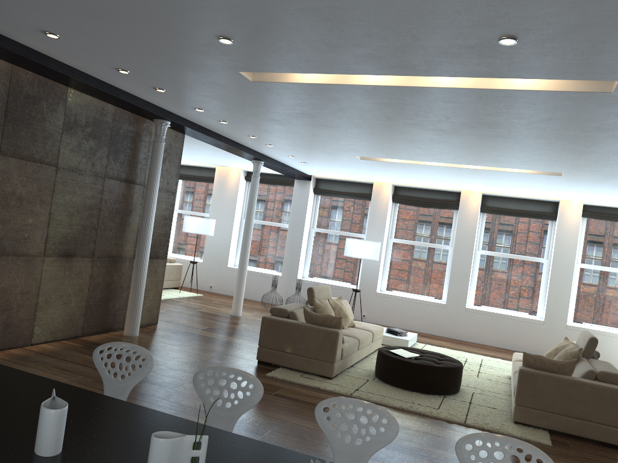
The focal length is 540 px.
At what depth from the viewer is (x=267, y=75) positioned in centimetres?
497

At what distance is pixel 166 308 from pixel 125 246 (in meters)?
2.69

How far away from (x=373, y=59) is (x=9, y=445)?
329 centimetres

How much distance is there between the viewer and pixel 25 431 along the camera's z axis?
6.69 feet

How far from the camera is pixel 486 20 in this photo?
307cm

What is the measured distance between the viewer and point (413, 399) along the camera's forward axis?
5887 mm

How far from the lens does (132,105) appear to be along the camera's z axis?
253 inches

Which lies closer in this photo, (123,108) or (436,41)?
(436,41)

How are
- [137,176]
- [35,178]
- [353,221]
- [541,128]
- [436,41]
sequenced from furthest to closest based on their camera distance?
1. [353,221]
2. [137,176]
3. [35,178]
4. [541,128]
5. [436,41]

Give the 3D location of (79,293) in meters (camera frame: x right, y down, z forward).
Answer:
(-2.79, 0.76, 6.49)

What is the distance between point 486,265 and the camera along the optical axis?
10.9m

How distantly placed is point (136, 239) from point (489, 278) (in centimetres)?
707

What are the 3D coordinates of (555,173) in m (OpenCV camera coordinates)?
(3.54, -0.84, 7.68)

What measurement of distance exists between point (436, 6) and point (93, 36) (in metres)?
2.84

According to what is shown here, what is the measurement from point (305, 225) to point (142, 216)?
5.36 meters

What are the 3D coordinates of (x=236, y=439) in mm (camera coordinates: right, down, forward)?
(-306, 877, 2252)

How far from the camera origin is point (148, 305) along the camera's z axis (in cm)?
780

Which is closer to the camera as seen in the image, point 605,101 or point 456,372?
point 605,101

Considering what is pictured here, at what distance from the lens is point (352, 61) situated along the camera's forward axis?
161 inches

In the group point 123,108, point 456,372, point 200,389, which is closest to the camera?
point 200,389

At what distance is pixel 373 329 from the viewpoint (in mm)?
8104

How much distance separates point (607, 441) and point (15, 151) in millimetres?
6530

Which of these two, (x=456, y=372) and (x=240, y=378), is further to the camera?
(x=456, y=372)
